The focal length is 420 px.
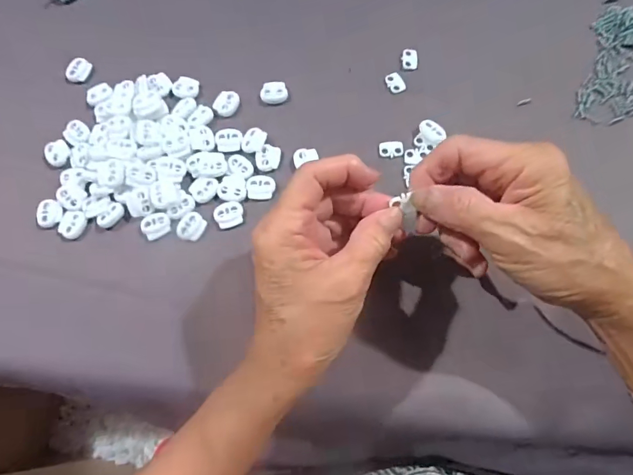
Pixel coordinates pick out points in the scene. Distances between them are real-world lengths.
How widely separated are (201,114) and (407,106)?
484 mm

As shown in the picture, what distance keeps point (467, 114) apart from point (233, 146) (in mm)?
486

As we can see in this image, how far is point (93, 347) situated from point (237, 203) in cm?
28.8

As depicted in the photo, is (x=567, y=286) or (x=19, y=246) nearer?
(x=567, y=286)

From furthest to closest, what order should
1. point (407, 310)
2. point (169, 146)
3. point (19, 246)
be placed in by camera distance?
point (19, 246) → point (169, 146) → point (407, 310)

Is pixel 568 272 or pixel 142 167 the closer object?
pixel 568 272

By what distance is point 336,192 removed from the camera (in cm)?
24.6

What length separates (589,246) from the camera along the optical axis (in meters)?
0.203

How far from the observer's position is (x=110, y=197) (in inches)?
12.75

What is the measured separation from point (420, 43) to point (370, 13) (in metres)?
0.098

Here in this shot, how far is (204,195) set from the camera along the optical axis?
0.322 metres

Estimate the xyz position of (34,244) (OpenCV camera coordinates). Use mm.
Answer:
(-287, 7, 426)

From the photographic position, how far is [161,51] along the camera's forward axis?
634mm

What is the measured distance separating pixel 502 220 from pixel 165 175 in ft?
0.786

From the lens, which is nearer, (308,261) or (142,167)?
(308,261)

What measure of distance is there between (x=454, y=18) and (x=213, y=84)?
39.6 centimetres

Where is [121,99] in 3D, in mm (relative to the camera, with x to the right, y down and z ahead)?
(-161, -114, 346)

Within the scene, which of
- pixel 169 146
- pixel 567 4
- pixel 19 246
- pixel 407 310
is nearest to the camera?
pixel 407 310

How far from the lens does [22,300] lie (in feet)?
1.336

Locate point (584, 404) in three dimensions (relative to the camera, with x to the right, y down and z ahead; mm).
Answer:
(179, 111, 279)

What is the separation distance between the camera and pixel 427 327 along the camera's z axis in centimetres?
30.4

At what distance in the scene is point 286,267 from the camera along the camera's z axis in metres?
0.216

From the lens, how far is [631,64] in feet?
1.104
